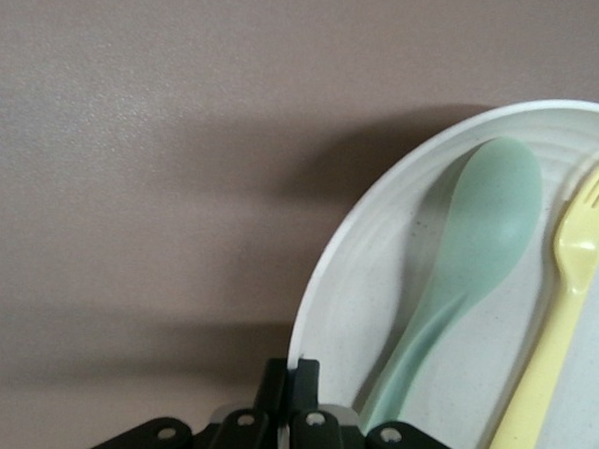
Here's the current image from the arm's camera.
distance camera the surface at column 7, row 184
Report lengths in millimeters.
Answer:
171 mm.
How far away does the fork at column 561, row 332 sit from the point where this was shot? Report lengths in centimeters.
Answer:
17.8 cm.
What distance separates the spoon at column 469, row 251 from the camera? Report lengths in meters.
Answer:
0.166 m.
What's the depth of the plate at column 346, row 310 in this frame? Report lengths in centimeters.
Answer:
16.8 cm.
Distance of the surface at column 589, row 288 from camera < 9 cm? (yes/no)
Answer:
No.
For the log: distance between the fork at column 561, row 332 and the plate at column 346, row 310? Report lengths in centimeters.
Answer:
9.0 cm.
